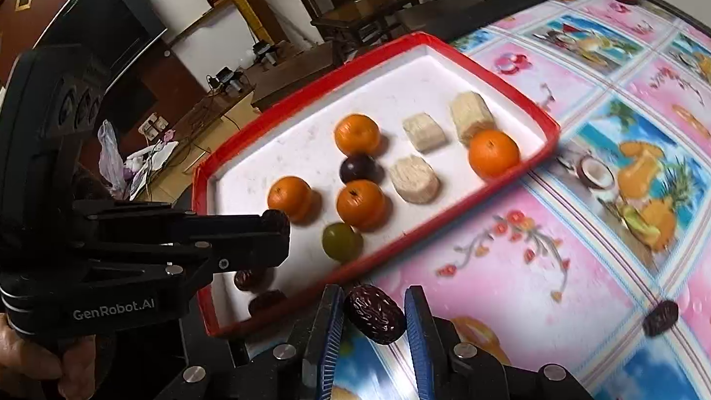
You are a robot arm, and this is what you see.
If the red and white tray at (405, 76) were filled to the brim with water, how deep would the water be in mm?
25mm
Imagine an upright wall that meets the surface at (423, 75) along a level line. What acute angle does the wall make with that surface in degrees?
89°
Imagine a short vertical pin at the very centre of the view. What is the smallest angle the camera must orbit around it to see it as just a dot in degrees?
41°
